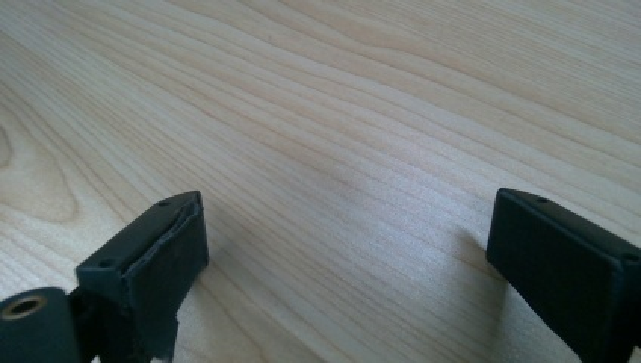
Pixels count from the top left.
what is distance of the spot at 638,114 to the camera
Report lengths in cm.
Approx. 12.7 centimeters
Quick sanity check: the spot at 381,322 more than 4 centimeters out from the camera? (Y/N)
Y
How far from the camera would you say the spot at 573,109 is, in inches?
Approx. 5.1 inches
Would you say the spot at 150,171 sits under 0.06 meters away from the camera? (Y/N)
N
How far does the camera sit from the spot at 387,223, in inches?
Approx. 4.2 inches
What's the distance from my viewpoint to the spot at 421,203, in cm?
Approx. 10.9 centimeters
